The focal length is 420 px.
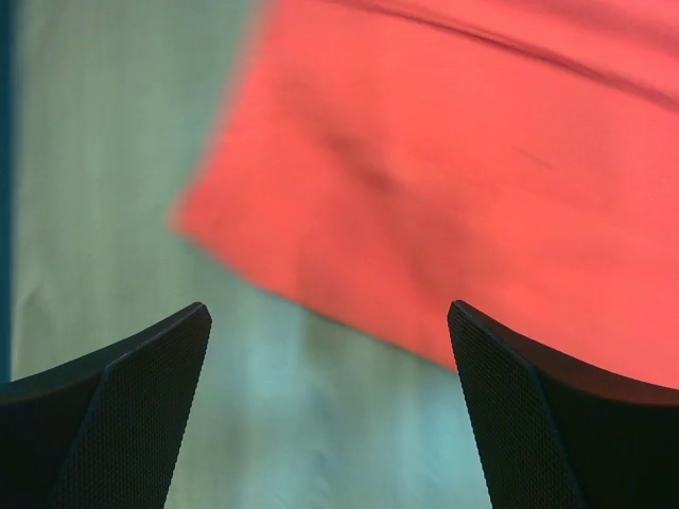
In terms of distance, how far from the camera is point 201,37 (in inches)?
9.26

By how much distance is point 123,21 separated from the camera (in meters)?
0.242

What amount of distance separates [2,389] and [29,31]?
0.266 meters

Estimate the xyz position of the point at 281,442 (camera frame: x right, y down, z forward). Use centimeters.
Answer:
(-3.2, 10.0, 22.5)

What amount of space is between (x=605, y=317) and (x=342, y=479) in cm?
15.8

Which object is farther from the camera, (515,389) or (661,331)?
(661,331)

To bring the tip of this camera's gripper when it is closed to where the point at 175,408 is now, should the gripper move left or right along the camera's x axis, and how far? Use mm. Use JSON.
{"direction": "left", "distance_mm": 43}

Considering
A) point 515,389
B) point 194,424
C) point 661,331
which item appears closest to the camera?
point 515,389

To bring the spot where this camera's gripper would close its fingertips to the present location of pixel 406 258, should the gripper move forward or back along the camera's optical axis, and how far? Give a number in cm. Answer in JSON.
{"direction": "forward", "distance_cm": 7.0}

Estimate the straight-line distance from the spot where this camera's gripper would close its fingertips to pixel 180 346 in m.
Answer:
0.050

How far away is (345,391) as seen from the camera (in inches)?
8.72

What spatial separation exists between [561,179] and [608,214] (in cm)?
2.9

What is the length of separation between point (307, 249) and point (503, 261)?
0.333 ft

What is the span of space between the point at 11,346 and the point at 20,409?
0.756 ft

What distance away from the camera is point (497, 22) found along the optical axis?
216 mm

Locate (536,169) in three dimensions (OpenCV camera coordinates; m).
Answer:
(0.099, -0.045, 0.212)

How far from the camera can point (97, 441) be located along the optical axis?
83mm

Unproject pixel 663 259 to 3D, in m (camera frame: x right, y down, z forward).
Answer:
(0.158, 0.001, 0.204)

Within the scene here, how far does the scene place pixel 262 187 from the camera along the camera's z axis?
22.8cm

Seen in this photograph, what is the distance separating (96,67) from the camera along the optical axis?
24.3 centimetres

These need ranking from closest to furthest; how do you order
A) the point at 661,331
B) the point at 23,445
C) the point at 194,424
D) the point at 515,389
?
the point at 23,445
the point at 515,389
the point at 661,331
the point at 194,424

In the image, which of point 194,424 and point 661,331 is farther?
point 194,424

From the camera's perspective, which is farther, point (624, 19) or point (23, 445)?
point (624, 19)

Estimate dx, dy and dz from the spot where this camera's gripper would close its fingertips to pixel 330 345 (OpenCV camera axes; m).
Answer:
(-0.001, 0.027, 0.074)

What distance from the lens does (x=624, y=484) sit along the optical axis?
0.199 ft

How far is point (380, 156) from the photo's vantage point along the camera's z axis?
0.725 ft

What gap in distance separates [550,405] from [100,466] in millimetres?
90
